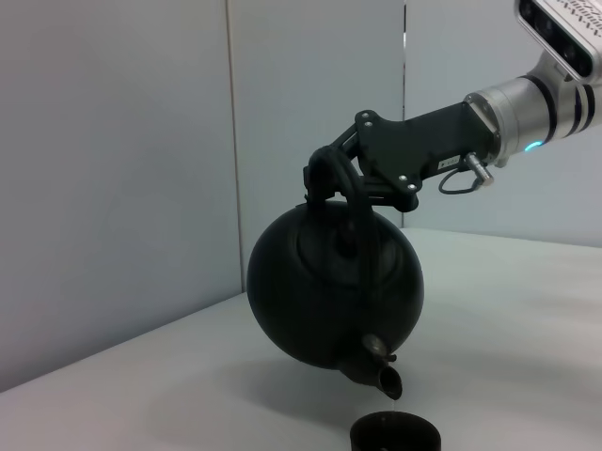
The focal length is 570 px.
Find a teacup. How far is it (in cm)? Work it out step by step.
Position in the image: (395, 437)
Edge pixels: (350, 430), (437, 430)
Apparent size = 437 − 350 = 87 px
Actual size ≈ 5.0 cm
Depth = focal length × actual size ÷ apparent size = 570 × 5.0 ÷ 87 = 32.8 cm
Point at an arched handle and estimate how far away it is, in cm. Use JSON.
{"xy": [353, 201], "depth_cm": 35.0}
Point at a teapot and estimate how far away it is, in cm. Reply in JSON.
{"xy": [329, 296], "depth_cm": 35.6}
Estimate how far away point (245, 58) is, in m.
0.635
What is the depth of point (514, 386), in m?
0.432
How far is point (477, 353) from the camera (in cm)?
48.9
